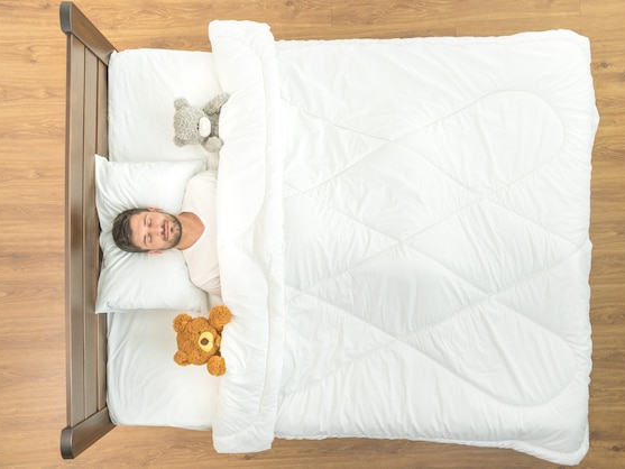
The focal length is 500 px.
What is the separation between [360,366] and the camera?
133cm

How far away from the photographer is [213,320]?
132cm

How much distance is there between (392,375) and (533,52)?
967mm

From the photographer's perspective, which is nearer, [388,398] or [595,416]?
[388,398]

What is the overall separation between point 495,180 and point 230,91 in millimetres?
768

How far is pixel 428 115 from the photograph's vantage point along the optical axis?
135cm

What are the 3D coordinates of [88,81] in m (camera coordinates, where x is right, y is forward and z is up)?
(-0.61, 1.39, 0.42)

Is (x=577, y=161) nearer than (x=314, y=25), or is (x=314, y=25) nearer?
(x=577, y=161)

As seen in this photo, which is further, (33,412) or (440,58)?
(33,412)

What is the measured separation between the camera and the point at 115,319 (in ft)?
4.84

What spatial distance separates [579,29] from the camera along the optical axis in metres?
1.74

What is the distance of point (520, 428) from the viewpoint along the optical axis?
51.0 inches

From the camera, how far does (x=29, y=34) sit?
184 cm

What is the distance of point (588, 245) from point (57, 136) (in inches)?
69.7

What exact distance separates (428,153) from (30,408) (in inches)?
63.0

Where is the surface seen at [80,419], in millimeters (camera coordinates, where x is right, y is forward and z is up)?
(-588, 1291, -468)

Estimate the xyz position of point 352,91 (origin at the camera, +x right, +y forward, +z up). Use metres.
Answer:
(0.11, 1.39, 0.40)

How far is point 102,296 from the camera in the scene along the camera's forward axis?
4.57 feet

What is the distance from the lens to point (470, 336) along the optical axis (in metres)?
1.31

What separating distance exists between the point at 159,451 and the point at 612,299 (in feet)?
5.37

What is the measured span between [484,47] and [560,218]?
52 cm
